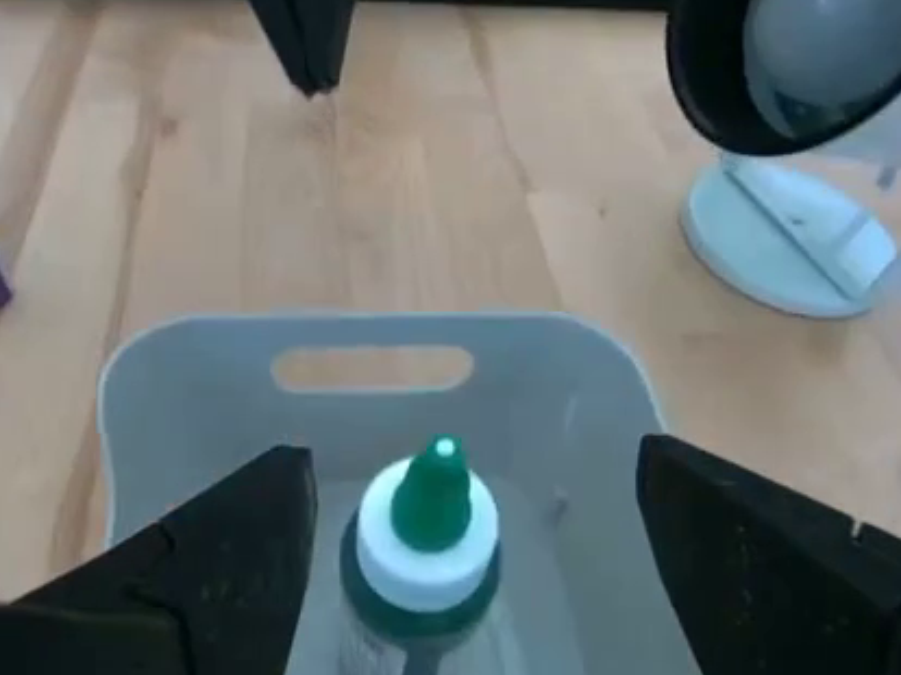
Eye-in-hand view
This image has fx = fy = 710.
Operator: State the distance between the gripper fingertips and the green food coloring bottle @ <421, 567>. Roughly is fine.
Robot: 3 centimetres
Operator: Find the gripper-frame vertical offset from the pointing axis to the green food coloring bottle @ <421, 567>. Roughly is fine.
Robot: down 3 centimetres
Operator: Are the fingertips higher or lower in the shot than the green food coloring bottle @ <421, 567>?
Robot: higher
